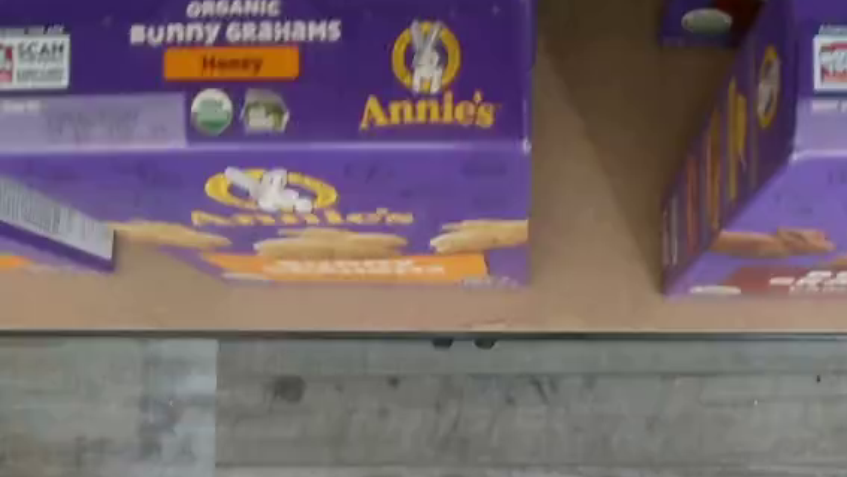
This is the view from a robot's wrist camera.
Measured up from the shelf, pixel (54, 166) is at 18.9cm.
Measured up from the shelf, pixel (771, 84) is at 18.3cm.
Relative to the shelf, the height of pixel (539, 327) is 0.0cm.
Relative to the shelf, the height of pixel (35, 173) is 18.3cm.
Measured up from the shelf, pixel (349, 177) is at 18.1cm.
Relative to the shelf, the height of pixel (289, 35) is 20.0cm.
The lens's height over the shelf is 40.8cm.
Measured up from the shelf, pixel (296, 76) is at 20.0cm.
